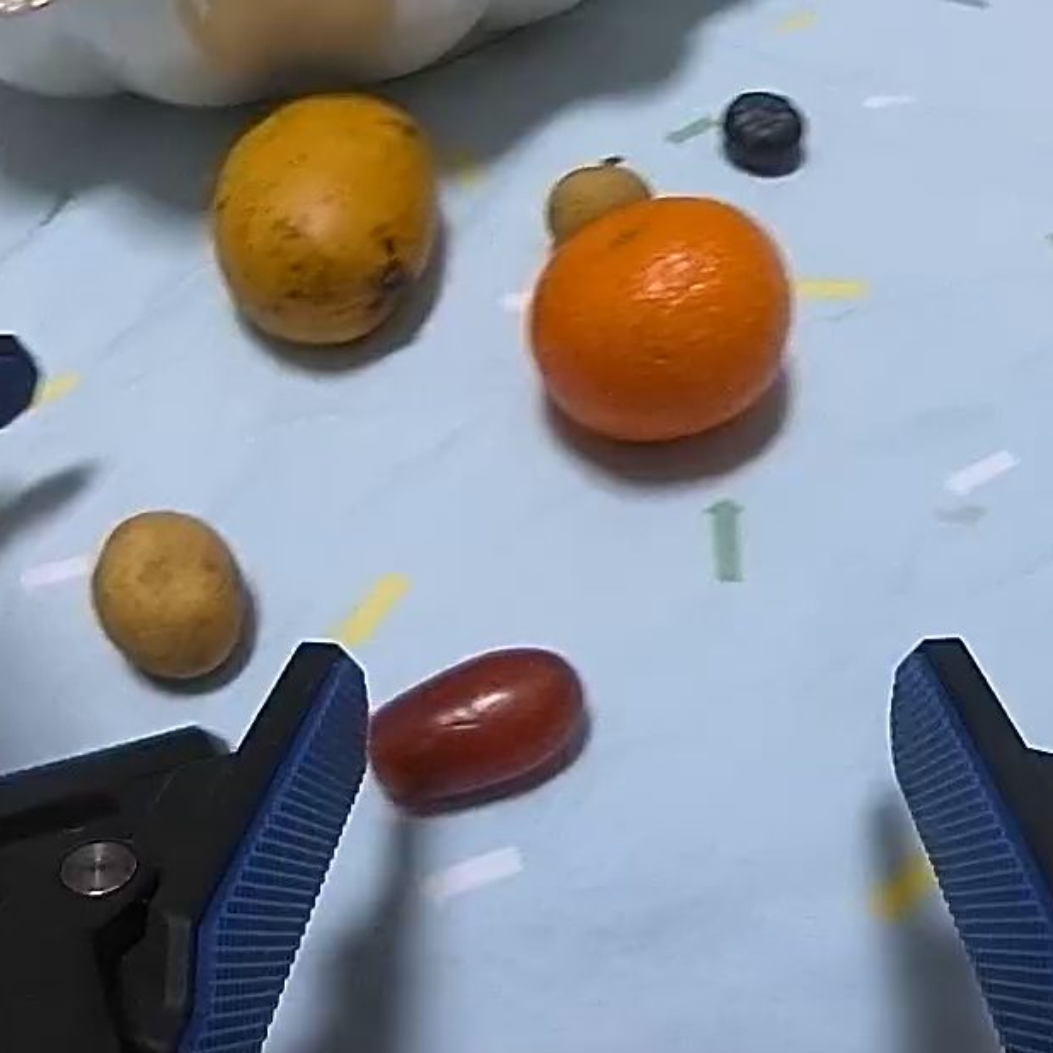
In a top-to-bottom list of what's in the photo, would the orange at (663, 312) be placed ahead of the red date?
yes
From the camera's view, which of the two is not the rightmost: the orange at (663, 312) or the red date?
the red date
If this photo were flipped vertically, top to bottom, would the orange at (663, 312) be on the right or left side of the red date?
right
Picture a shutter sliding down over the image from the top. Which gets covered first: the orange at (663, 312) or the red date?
the orange
